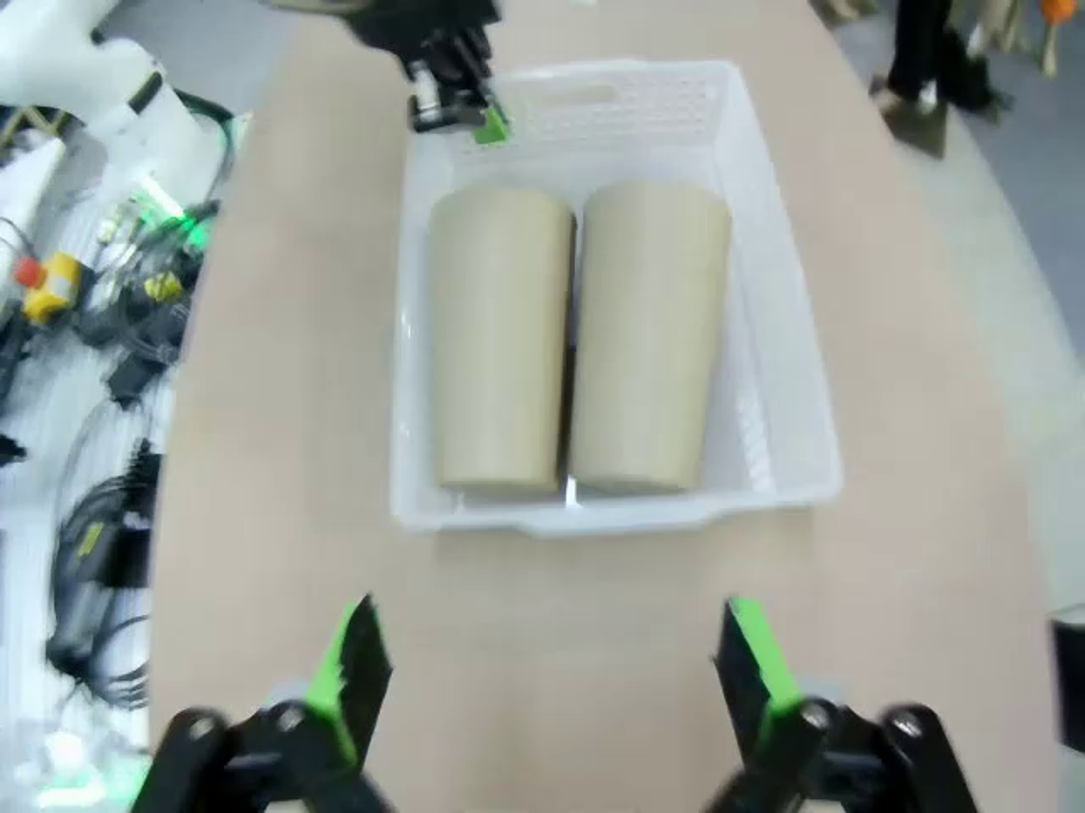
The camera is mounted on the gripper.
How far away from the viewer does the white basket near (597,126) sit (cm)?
38.8 cm

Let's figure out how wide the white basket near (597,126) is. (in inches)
8.4 in

